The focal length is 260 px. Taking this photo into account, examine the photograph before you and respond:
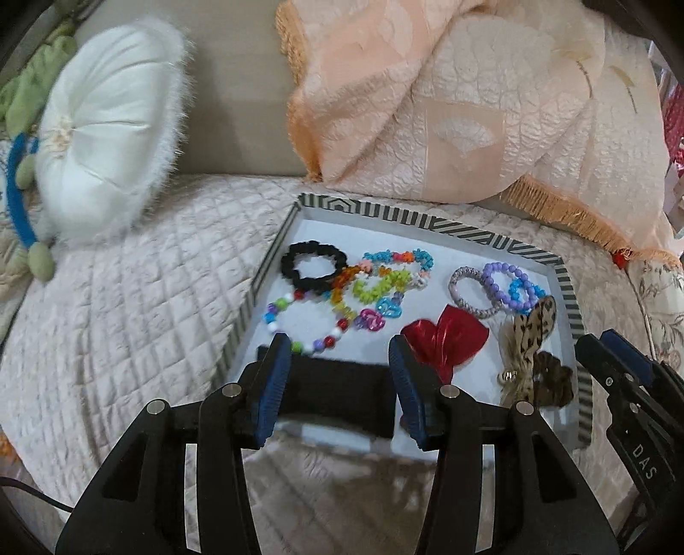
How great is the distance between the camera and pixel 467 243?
0.271 metres

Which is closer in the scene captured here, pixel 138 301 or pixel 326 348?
pixel 326 348

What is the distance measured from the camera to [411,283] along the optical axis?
0.249 meters

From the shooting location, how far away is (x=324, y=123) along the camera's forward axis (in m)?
0.279

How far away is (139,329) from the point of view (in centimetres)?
21.6

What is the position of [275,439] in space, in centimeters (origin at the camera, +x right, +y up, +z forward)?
(-4.8, -12.1, 17.0)

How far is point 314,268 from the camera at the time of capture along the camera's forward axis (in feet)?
0.853

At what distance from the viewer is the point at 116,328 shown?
8.35 inches

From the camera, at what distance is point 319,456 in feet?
0.538

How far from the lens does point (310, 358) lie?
0.605ft

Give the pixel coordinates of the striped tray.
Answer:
(571, 299)

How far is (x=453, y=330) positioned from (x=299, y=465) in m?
0.161

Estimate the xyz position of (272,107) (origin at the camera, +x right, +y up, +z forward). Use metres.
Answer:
(-0.095, 0.248, 0.312)

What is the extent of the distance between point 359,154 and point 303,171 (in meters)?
0.110

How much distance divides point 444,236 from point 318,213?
5.64 inches

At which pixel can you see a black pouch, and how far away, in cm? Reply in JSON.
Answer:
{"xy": [342, 397], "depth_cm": 16.4}

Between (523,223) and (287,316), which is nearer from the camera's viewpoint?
(287,316)

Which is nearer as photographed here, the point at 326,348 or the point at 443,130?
the point at 326,348

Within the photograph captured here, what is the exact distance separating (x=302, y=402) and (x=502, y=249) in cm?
26.6
